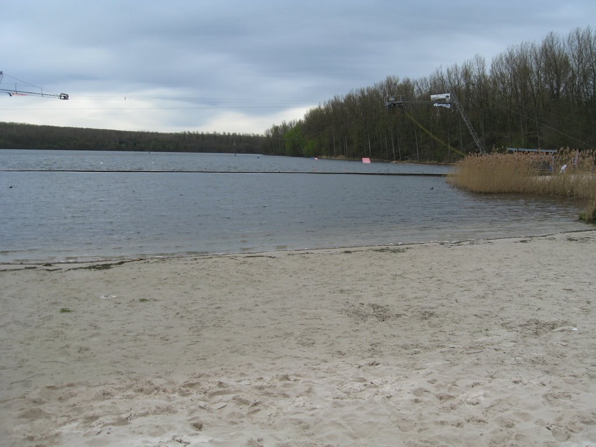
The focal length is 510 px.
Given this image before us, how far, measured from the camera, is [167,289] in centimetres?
718

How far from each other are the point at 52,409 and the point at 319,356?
2.23m

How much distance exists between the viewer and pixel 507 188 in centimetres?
2744

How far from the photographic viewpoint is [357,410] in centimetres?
359

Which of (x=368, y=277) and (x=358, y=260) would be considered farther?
(x=358, y=260)

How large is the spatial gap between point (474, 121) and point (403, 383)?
73748 millimetres

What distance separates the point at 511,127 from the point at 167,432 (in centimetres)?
7076

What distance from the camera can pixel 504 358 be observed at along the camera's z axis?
14.8 ft

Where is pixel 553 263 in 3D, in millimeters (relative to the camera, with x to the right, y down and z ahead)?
(4362, 680, 8617)

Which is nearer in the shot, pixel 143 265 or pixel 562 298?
pixel 562 298

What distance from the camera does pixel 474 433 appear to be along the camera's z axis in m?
3.25

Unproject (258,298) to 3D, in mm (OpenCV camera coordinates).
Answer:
(-525, 999, 6750)

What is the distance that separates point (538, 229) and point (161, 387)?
13.9 m

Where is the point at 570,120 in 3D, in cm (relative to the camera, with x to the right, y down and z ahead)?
(2717, -1026, 5047)

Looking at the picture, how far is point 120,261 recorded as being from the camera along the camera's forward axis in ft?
30.5

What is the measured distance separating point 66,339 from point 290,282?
10.9 feet

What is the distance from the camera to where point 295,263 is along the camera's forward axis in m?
8.98

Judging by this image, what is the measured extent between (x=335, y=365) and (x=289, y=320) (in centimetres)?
138

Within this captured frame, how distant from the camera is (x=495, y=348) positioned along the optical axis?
4750 mm

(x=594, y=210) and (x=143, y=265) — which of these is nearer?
(x=143, y=265)

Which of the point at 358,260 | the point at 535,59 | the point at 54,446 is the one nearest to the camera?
the point at 54,446

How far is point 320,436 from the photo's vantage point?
127 inches

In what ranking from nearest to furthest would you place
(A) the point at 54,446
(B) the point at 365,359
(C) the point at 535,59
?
(A) the point at 54,446
(B) the point at 365,359
(C) the point at 535,59
